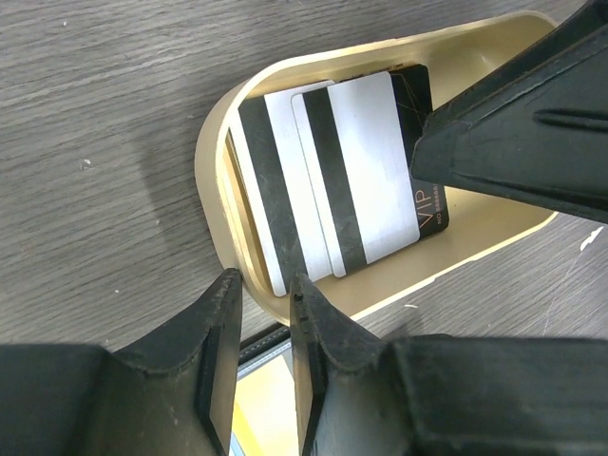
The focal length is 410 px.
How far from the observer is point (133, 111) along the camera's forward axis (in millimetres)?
155

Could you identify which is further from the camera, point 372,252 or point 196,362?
point 372,252

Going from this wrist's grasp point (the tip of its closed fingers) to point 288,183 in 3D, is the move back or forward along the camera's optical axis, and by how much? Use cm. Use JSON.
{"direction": "forward", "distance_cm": 2.7}

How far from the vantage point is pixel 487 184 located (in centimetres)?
12.5

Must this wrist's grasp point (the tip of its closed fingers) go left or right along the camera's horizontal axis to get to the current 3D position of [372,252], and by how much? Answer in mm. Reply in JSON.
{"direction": "right", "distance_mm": 48}

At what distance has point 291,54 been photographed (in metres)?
0.183

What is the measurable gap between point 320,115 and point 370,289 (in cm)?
7.8

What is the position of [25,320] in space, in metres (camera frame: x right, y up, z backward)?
(-0.106, -0.035, -0.147)

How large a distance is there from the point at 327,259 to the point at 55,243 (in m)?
0.113

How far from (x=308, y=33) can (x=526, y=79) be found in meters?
0.104

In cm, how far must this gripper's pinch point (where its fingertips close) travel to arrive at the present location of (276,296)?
3.1

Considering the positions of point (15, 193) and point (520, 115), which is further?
point (15, 193)

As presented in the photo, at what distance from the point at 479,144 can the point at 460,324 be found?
0.550 ft

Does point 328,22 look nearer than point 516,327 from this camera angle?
Yes

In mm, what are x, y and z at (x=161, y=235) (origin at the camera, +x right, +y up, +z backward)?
(-59, -3, -167)

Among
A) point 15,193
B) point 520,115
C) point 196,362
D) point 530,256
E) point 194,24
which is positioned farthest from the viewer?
point 530,256

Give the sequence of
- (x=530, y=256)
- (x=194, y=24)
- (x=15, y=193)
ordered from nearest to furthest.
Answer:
1. (x=15, y=193)
2. (x=194, y=24)
3. (x=530, y=256)

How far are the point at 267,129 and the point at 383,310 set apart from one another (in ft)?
0.395

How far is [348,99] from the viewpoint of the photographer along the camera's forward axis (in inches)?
7.24

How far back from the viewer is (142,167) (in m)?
0.159

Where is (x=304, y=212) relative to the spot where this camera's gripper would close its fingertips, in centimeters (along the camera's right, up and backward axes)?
(1.5, 2.6, -3.3)

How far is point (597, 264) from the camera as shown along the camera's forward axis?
32.2 centimetres

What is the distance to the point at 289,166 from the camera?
0.574 ft

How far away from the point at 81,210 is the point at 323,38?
129 mm

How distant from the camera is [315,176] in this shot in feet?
0.597

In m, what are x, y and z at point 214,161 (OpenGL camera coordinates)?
(-0.030, 0.022, -0.133)

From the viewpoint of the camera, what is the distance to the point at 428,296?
245 mm
